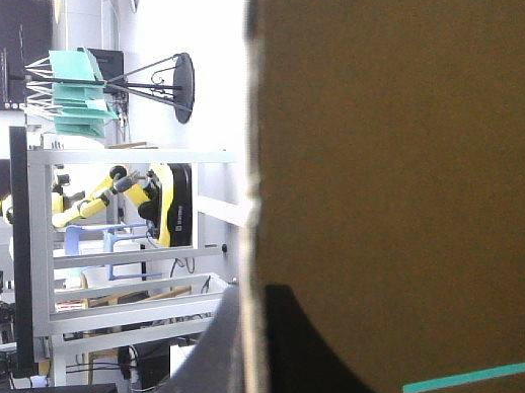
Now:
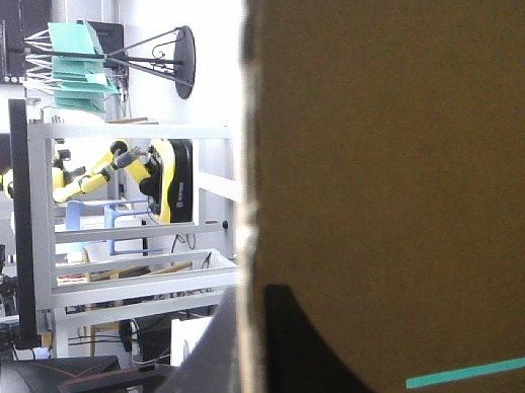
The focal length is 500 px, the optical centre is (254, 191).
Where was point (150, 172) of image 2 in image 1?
[149, 196]
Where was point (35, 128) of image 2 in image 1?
[35, 154]
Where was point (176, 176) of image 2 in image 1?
[176, 200]
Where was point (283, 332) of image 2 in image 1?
on the gripper
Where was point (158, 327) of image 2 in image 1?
[157, 354]
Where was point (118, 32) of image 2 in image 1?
[117, 59]
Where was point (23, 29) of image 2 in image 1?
[24, 57]
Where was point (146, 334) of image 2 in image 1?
[145, 361]
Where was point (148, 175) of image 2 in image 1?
[147, 199]
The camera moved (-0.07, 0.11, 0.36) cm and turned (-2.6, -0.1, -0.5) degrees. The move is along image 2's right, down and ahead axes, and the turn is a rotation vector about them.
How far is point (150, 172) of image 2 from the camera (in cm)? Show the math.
Match in image 1: (149, 196)
Lens distortion: small
With the camera's turn undone = (149, 196) rotated by (2.6, 0.1, 0.5) degrees = (150, 172)
Disparity in x = 150 - 150 = 0 px, too small to triangulate
Depth by eye ≈ 341.8 cm
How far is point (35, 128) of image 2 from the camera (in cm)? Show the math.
Match in image 1: (35, 154)
Lens distortion: small
With the camera's turn undone = (35, 154) rotated by (2.6, 0.1, 0.5) degrees = (35, 129)
Disparity in y = 129 - 128 = 1 px, too small to triangulate
Depth by eye ≈ 167.6 cm
